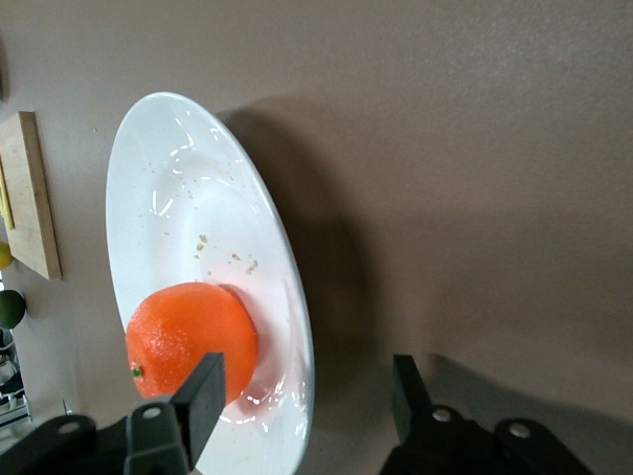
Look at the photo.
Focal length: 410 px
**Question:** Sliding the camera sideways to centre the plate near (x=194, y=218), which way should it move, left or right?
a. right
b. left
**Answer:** b

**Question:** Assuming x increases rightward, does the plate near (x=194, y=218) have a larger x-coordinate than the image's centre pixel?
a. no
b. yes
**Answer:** a

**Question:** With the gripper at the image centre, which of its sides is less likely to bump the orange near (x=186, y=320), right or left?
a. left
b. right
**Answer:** b

